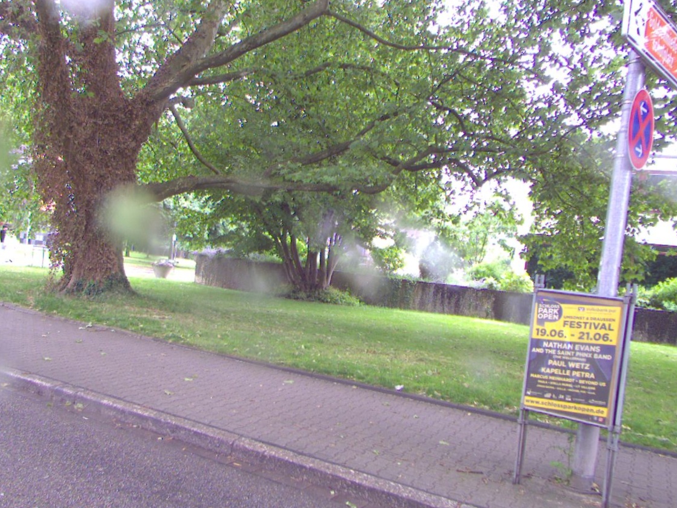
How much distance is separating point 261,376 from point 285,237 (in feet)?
55.8

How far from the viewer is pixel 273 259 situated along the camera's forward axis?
29.1 meters

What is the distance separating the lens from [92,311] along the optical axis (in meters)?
11.1

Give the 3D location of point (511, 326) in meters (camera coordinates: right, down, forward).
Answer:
(6.22, 2.55, 22.31)

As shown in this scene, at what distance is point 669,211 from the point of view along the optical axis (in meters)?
13.2

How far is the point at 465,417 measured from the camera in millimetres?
6919

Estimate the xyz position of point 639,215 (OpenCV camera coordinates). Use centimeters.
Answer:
(656, -78, 1389)

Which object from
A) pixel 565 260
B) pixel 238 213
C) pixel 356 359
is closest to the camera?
pixel 356 359

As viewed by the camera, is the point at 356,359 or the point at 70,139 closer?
the point at 356,359

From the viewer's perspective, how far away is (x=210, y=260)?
29796mm

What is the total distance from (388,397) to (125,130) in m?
9.17

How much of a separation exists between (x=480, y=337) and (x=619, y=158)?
12000mm

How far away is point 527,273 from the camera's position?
26.1 meters

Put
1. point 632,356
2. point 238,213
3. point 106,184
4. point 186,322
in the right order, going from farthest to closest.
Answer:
point 238,213, point 106,184, point 186,322, point 632,356

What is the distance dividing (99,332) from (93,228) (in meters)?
4.02

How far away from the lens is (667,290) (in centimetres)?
2449

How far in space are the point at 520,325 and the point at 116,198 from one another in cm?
1577

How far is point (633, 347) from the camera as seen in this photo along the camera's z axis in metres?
4.45

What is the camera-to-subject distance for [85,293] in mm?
12839

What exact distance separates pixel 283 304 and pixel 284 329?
31.1ft

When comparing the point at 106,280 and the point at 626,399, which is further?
the point at 106,280

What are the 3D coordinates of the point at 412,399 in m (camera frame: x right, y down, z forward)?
(0.91, 1.75, 7.50)
